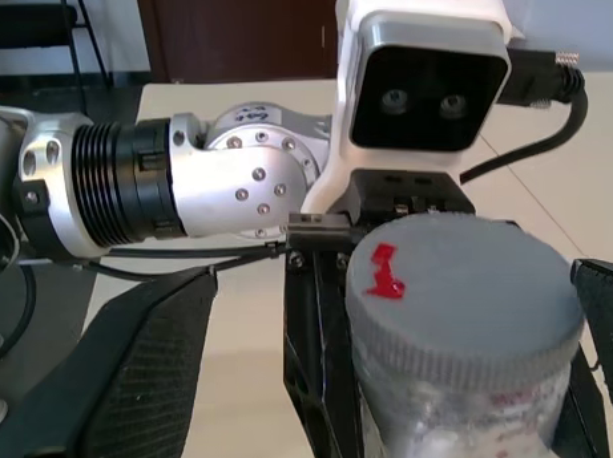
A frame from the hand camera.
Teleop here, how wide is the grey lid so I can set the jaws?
0.045 m
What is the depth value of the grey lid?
0.095 m
